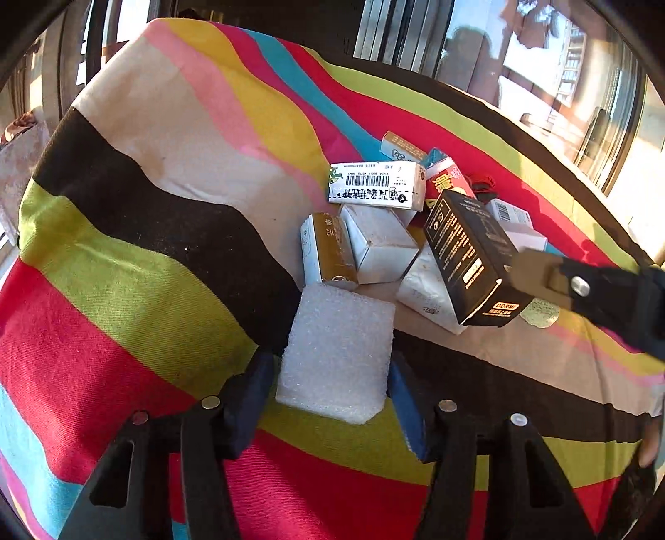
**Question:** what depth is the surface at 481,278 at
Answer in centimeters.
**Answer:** about 10.8 cm

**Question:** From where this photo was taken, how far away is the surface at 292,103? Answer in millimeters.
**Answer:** about 163 mm

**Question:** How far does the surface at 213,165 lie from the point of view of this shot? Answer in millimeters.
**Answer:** about 136 mm

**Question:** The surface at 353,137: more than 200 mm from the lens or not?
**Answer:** yes

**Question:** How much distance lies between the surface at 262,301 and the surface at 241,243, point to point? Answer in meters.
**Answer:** about 0.031 m

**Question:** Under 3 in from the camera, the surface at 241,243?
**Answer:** no

